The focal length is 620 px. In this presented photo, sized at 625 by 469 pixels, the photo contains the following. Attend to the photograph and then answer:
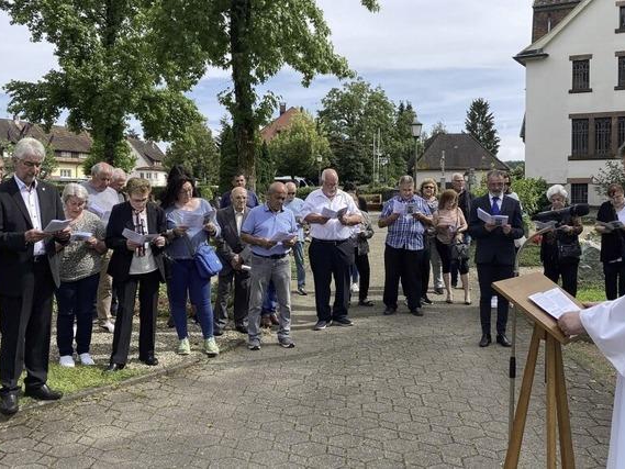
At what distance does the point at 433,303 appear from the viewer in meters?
10.1

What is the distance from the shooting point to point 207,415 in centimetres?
524

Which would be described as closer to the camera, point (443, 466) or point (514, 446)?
point (514, 446)

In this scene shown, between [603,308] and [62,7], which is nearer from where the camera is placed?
[603,308]

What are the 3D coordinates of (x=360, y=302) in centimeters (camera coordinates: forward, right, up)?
(1013, 79, -111)

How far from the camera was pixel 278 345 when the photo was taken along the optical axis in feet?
25.1

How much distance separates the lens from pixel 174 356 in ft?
22.7

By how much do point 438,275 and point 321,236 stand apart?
11.3 ft

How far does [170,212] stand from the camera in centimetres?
692

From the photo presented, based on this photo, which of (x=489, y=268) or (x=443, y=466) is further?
(x=489, y=268)

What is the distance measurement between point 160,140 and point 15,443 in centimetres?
2917

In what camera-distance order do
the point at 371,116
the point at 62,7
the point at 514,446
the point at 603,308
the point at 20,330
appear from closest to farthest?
1. the point at 603,308
2. the point at 514,446
3. the point at 20,330
4. the point at 62,7
5. the point at 371,116

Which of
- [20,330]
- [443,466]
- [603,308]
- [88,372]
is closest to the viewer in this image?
[603,308]

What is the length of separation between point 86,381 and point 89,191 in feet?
8.84

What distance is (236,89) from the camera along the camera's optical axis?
1149 cm

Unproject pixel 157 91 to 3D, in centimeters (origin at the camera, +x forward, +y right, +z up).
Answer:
(3101, -769, 709)

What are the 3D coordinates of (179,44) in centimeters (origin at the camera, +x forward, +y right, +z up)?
(1098, -234, 334)

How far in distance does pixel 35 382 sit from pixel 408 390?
10.9 feet

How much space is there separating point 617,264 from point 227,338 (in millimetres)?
5243

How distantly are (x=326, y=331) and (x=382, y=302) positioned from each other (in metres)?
2.22

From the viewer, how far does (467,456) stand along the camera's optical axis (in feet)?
14.4

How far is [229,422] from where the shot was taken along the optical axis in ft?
16.7

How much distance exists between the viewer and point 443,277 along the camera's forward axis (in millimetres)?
10881
